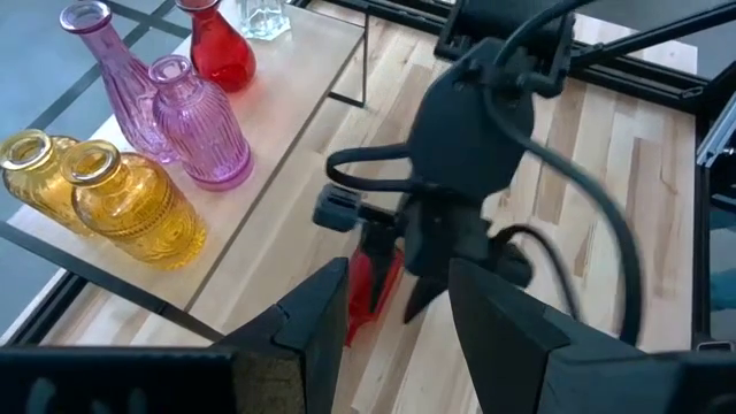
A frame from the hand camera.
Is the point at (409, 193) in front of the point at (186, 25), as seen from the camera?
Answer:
yep
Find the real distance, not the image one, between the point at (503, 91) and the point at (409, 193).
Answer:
4.1 inches
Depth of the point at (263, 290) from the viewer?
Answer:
18.5 inches
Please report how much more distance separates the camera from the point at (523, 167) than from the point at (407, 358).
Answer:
5.1 inches
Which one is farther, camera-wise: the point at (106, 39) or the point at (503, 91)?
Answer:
the point at (106, 39)
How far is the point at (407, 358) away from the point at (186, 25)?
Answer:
83.4 inches
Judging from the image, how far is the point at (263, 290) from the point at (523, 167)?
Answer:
16.5 inches
